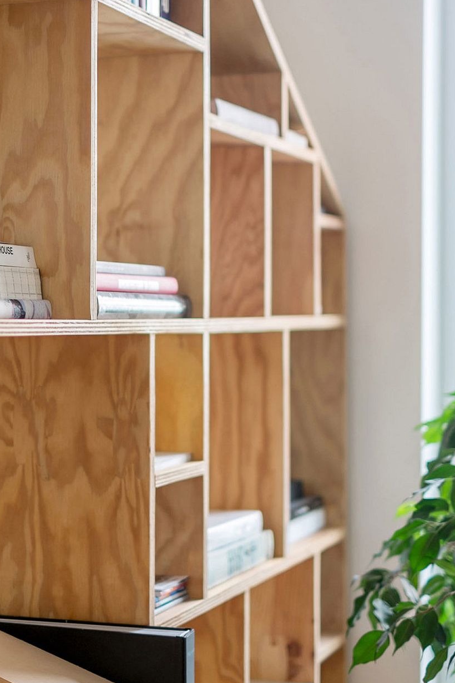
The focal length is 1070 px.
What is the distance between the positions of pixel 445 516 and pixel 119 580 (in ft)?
2.29

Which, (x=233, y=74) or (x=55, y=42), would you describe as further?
(x=233, y=74)

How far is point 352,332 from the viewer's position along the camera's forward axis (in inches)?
88.6

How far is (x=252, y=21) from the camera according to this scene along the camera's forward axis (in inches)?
69.6

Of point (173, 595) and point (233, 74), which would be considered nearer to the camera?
point (173, 595)

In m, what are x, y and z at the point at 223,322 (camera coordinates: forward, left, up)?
(1.61, 0.01, 0.03)

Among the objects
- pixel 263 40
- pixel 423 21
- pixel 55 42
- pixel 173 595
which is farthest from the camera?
pixel 423 21

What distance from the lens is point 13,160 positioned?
126 cm

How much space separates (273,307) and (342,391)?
0.81 feet

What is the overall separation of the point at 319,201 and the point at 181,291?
59 cm

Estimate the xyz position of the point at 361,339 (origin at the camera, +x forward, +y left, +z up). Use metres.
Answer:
(2.24, -0.28, 0.00)

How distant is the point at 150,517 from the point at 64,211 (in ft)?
1.34

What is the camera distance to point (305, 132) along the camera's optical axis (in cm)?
202

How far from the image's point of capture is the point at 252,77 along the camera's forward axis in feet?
6.34

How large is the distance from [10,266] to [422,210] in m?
1.20

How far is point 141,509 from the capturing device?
1369 millimetres

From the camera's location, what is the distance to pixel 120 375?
54.3 inches

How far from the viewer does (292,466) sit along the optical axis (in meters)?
2.26

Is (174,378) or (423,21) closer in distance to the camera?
(174,378)

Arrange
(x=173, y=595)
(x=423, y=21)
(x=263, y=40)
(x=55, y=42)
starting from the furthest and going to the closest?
(x=423, y=21) → (x=263, y=40) → (x=173, y=595) → (x=55, y=42)

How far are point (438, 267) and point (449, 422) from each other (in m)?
0.52

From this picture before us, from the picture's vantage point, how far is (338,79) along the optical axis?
2.25 meters

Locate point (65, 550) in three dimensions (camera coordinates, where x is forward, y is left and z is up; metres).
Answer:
(1.39, 0.21, -0.27)
